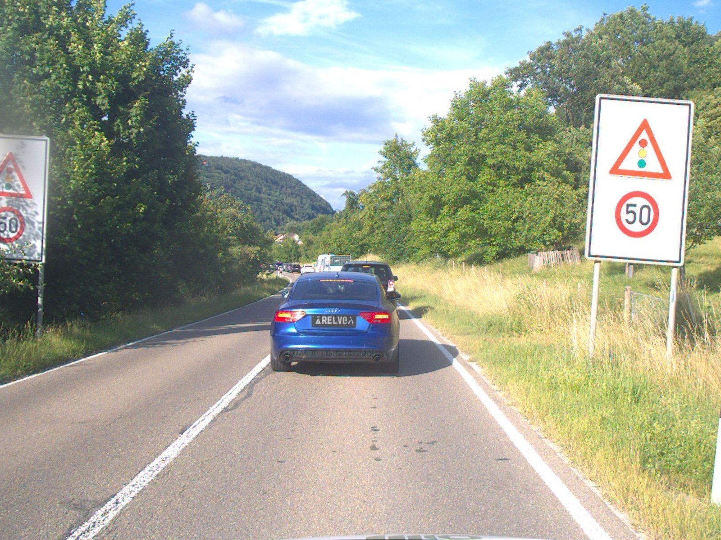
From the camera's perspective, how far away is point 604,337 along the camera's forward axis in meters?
11.7

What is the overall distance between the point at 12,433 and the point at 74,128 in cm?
1219

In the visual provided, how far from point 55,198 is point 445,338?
27.6 feet

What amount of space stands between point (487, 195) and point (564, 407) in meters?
39.4

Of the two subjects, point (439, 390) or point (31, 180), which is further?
point (31, 180)

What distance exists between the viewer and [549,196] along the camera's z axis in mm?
37741

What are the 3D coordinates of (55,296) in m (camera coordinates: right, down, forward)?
(-6.52, 0.54, 15.78)

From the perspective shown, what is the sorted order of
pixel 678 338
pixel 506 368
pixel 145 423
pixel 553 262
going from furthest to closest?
1. pixel 553 262
2. pixel 678 338
3. pixel 506 368
4. pixel 145 423

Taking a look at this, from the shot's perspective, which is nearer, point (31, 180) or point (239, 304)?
point (31, 180)

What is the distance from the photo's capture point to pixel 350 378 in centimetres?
977

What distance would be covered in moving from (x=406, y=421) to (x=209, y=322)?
12386 millimetres

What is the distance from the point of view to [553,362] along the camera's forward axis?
9.36m

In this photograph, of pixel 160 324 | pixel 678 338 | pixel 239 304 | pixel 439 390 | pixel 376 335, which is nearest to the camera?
pixel 439 390

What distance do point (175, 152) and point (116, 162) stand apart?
333cm

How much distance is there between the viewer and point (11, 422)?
23.0 feet

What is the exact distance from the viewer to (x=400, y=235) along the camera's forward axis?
71.2 meters

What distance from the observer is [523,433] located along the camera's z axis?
21.9ft

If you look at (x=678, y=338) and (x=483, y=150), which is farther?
(x=483, y=150)

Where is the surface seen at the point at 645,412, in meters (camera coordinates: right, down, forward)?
(2.66, 1.27, 6.71)

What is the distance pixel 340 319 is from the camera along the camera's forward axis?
9.72 m

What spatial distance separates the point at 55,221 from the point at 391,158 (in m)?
66.0

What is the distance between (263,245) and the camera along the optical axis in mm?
47488

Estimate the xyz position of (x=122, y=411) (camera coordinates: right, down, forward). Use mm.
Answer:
(-2428, 1376, 7528)
